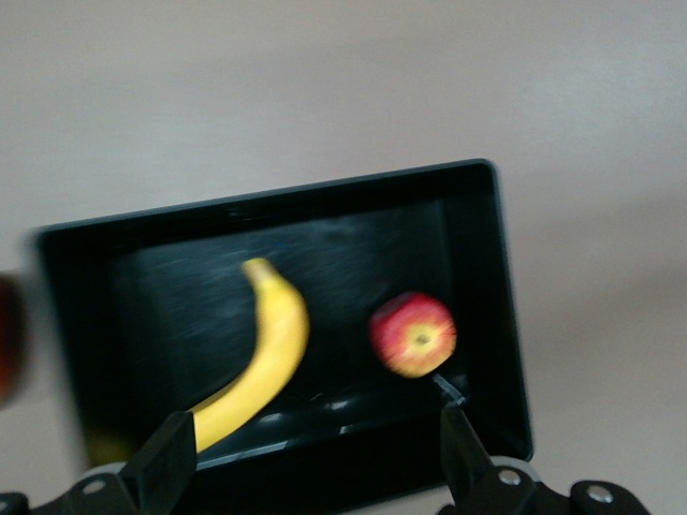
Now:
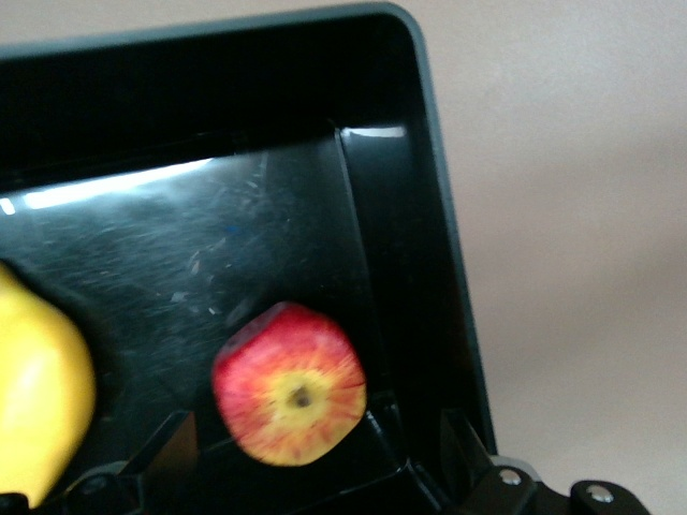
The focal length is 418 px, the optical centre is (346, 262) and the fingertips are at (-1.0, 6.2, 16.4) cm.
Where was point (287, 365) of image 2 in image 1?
[417, 321]
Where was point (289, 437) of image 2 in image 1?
[415, 359]
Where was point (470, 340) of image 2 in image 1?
[513, 322]
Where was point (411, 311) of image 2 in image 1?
[481, 300]
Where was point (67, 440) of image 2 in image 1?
[300, 354]
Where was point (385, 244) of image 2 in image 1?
[466, 264]
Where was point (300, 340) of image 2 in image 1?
[425, 309]
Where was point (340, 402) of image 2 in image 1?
[443, 342]
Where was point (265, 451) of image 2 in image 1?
[402, 365]
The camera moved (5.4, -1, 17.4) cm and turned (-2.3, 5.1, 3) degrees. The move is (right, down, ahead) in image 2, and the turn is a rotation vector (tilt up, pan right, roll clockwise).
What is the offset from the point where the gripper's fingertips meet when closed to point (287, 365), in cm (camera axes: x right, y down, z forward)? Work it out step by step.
In image 1: (417, 321)
Lens distortion: small
With the camera's turn undone = (417, 321) rotated by (2.3, -5.1, -3) degrees = (381, 301)
Shift in x = 381 - 287 = 94 px
Pixels from centre = 381 - 346 = 35 px
Depth = (focal length * move right - pixels from centre * move ahead) / shift = (418 * 5.4 - 35 * 17.4) / 94 = (2257.2 - 609) / 94 = 1648.2 / 94 = 17.5 cm
Right of the camera = (x - centre x) * depth / focal length = (287 - 346) * 17.5 / 418 = -2.5 cm
Down from the camera = (y - centre y) * depth / focal length = (365 - 262) * 17.5 / 418 = 4.3 cm
From the fingertips = (right, down, depth) - fingertips = (-2.5, 4.3, 17.5) - (-1.0, 6.2, 16.4) = (-1.5, -1.9, 1.1) cm
Would closing now pinch that exact spot? maybe
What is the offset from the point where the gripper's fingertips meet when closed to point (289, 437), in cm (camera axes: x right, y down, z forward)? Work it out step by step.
In image 1: (415, 359)
Lens distortion: small
With the camera's turn undone = (415, 359) rotated by (2.3, -5.1, -3) degrees = (381, 338)
Shift in y = 338 - 437 = -99 px
Pixels from centre = 338 - 262 = 76 px
Depth = (focal length * move down - pixels from centre * move ahead) / shift = (418 * (-1) - 76 * 17.4) / (-99) = (-418 - 1322.4) / (-99) = -1740.4 / (-99) = 17.6 cm
Right of the camera = (x - centre x) * depth / focal length = (289 - 346) * 17.6 / 418 = -2.4 cm
Down from the camera = (y - centre y) * depth / focal length = (437 - 262) * 17.6 / 418 = 7.4 cm
From the fingertips = (right, down, depth) - fingertips = (-2.4, 7.4, 17.6) - (-1.0, 6.2, 16.4) = (-1.4, 1.2, 1.2) cm
Would closing now pinch that exact spot? maybe
